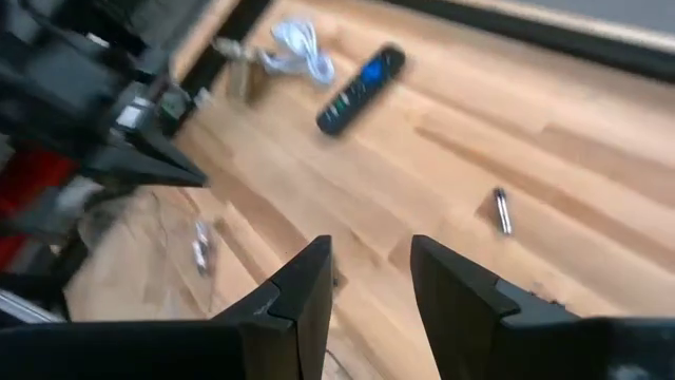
camera to the spot at x=399, y=81 longer than camera to the spot at x=30, y=143?
Yes.

By what amount is the spot at x=327, y=106 deeper than the spot at x=611, y=285? Tell me briefly.
Around 17.8 cm, I think.

Who is nearer to the camera, the spot at x=389, y=297 or the spot at x=44, y=99? Tell me briefly.
Pretty sure it's the spot at x=44, y=99.

What distance separates the spot at x=435, y=51 from the camera? Tell me briefly.
That's 42.2 cm.

If I drew a straight line from the spot at x=327, y=106 to the spot at x=389, y=297, how long would it be? Tell me briefly.
About 25.1 cm, straight-line.

